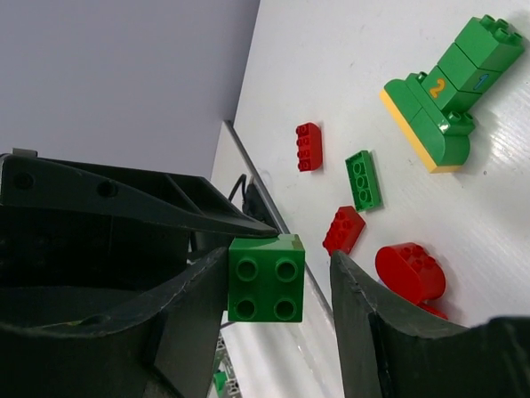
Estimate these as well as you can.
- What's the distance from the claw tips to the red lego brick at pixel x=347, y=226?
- 26.9 cm.
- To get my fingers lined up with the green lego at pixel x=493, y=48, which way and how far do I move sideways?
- Right 13.9 cm.
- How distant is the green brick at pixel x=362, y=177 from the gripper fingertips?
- 25.7 cm.
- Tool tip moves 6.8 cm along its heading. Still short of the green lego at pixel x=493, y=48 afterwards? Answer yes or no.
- Yes.
